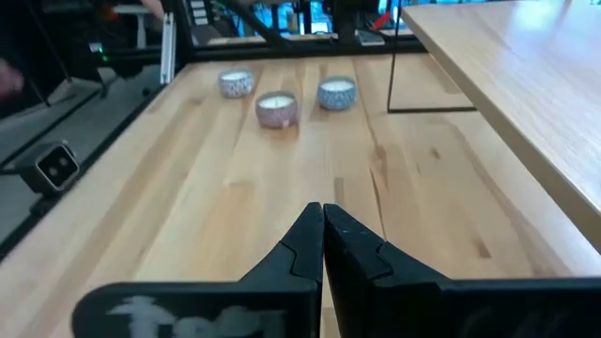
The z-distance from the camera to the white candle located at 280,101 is 44.4 centimetres.
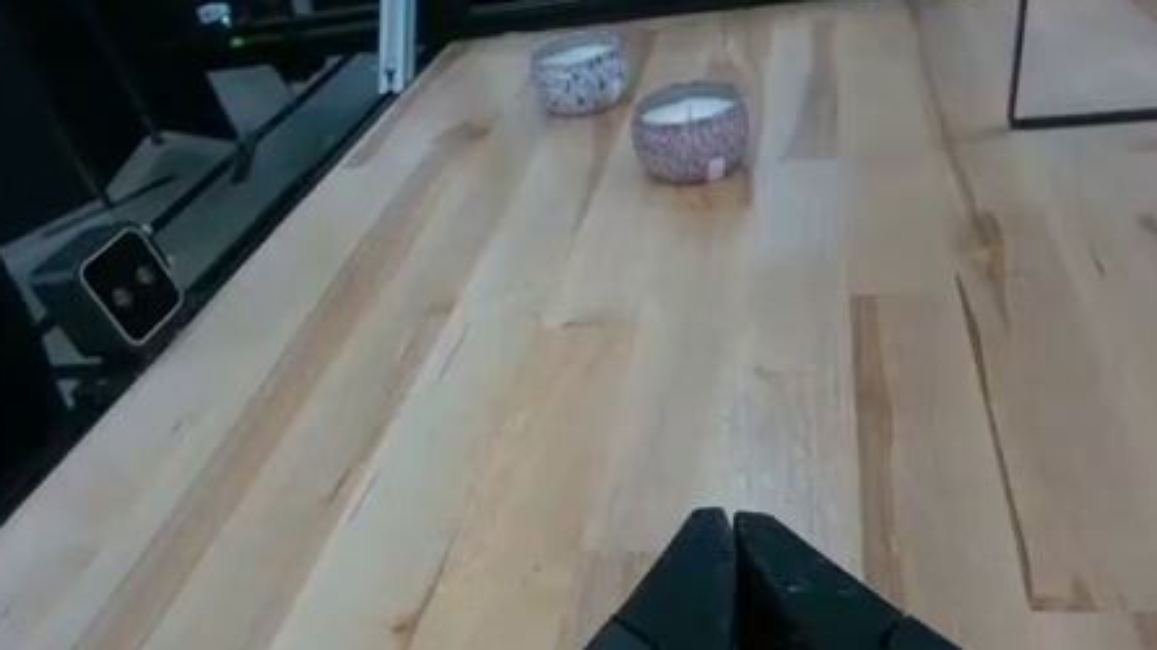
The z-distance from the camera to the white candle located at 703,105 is 44.6 centimetres.
